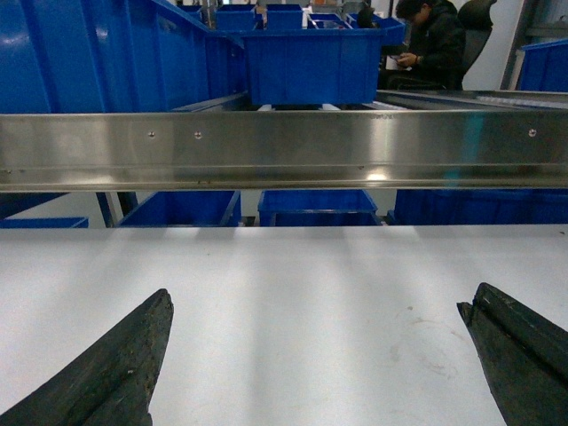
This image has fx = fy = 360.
Input: Determine the distance from the spot at (324, 342) to the spot at (434, 351). Answer in mm.
Output: 106
Input: Determine the distance from the spot at (232, 395) to the spot at (525, 368). Answer in mm.
Output: 274
Input: Determine the distance from the spot at (226, 268) to the spot at (25, 73). Answer in mm.
Output: 329
Input: Tell me the distance from the viewpoint to the spot at (434, 351). Answer in mm.
Output: 347
Input: So how far away from us is the spot at (311, 412) in this picture? Answer in mm.
Output: 295
Input: So how far away from us is the spot at (232, 395) in this picture? Answer in mm.
Output: 307
